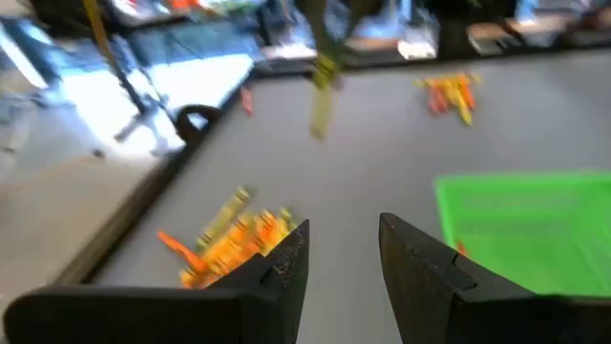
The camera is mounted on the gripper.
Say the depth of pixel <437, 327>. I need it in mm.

63 mm

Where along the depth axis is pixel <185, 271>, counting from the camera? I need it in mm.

282 mm

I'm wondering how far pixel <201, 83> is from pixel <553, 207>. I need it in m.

3.250 m

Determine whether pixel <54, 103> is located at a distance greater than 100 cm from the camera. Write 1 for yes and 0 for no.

1

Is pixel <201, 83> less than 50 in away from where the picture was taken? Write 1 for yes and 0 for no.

0

